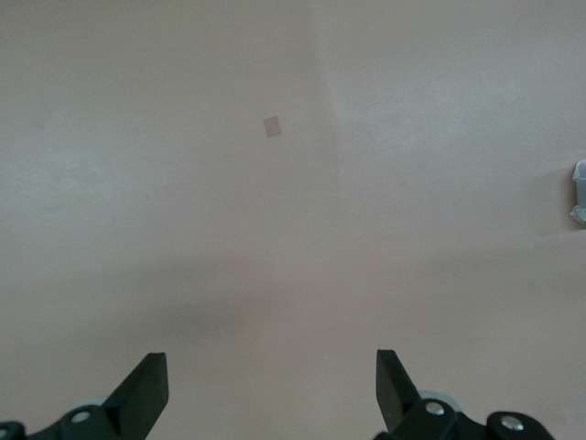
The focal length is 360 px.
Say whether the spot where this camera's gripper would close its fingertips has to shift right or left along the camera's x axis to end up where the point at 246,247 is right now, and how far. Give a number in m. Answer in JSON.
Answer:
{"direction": "left", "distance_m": 0.071}

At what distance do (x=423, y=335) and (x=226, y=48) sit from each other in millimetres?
573

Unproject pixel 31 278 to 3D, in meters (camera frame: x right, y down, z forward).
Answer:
(-0.447, 0.092, 0.595)

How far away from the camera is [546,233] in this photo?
58.6cm

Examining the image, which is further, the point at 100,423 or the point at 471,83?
the point at 471,83

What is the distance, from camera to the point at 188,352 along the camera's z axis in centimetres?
60.9

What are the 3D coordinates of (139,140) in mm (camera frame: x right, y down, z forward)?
(-252, -134, 571)

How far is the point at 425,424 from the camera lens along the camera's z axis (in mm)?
97

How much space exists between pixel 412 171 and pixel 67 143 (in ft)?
1.85

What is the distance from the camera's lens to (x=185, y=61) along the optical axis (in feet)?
1.83

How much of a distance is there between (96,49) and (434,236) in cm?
62.0

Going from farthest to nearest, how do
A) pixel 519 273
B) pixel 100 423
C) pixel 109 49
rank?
pixel 519 273 → pixel 109 49 → pixel 100 423

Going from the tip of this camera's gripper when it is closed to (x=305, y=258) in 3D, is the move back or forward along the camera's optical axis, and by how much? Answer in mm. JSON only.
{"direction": "forward", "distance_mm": 427}

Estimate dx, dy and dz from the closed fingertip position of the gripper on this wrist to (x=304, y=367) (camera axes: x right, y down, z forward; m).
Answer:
(0.025, 0.185, 0.447)

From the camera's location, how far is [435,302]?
599 mm

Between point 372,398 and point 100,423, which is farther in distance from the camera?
point 372,398

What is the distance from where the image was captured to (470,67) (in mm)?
558

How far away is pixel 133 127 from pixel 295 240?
31.9cm

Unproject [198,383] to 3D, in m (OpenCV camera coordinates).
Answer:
(-0.170, 0.278, 0.615)

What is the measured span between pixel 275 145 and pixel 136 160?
8.91 inches

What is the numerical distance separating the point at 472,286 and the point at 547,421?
28.3cm

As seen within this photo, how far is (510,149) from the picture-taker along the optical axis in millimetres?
572

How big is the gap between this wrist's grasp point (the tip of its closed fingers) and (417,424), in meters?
0.08

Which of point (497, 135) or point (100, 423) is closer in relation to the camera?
point (100, 423)

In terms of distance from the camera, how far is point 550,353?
23.95 inches

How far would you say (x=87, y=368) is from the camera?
0.61 m

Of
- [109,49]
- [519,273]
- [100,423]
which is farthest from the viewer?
[519,273]
